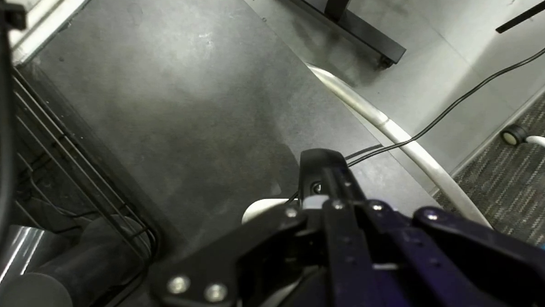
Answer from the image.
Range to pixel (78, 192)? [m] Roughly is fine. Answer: 0.40 m
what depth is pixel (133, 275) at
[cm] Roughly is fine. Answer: 38 cm
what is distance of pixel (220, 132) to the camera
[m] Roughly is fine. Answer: 0.44 m
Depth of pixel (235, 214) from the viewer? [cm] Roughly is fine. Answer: 44 cm
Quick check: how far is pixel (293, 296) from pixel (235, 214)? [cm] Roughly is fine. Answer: 37 cm
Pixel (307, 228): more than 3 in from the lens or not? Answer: Yes
